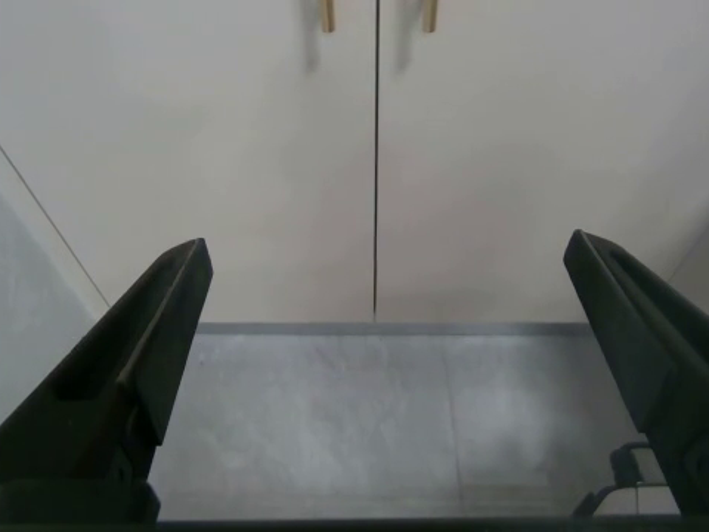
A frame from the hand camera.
1. If I'm looking through this camera, how far away is pixel (x=452, y=315)?
About 77.2 cm
2. If I'm looking through this camera, how far away is the cabinet doors @ (x=474, y=133)?
About 50.5 cm
3. If I'm looking through this camera, how far away is pixel (x=392, y=117)?
About 48.9 cm
4. If I'm looking through this camera, how far away is pixel (x=384, y=212)?
About 59.5 cm
5. If I'm looking through this camera, how far away is pixel (x=282, y=510)?
About 71.4 cm
6. If I'm looking through this camera, how far away is pixel (x=350, y=145)?
About 51.8 cm
7. Quick check: how far is the cabinet doors @ (x=474, y=133) from pixel (x=350, y=145)?
About 13.0 cm
8. Report the depth value at pixel (x=271, y=186).
About 56.4 cm
